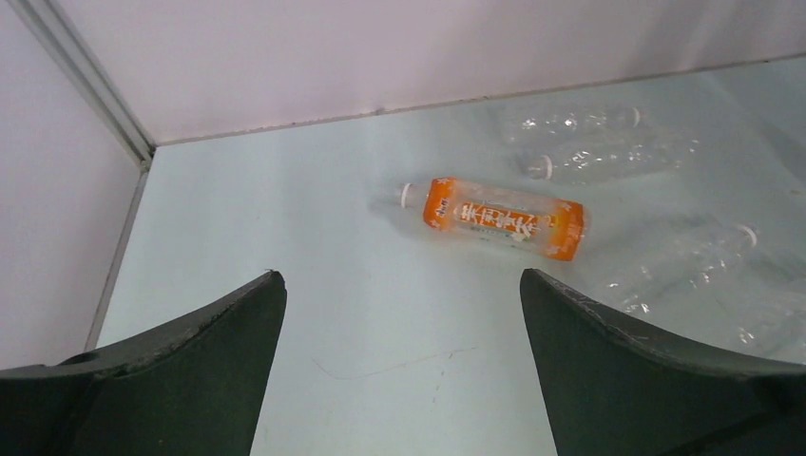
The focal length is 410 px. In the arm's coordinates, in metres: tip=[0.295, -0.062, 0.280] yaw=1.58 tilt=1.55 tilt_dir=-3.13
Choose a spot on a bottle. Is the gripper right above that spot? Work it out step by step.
Bottle: pixel (532, 222)
Going straight down, the gripper lands at: (418, 437)
Gap right in the image ~ 0.128 m
Gap up in the image ~ 0.196 m
Image right, in the arm's axes = (cos(yaw), sin(yaw)) = (cos(1.58), sin(1.58)) = (-0.009, 1.000)
Image up, in the arm's axes = (-sin(yaw), cos(yaw)) = (-1.000, -0.009)
Move = gap right * image right + gap up * image up = 0.128 * (-0.009, 1.000) + 0.196 * (-1.000, -0.009) = (-0.197, 0.126) m
Goal = tip + move = (0.295, -0.062) + (-0.197, 0.126) = (0.098, 0.064) m
Distance to move = sqrt((-0.197)**2 + 0.126**2) = 0.234 m
Lined up (within 0.02 m)? 0.234 >= 0.02, so no
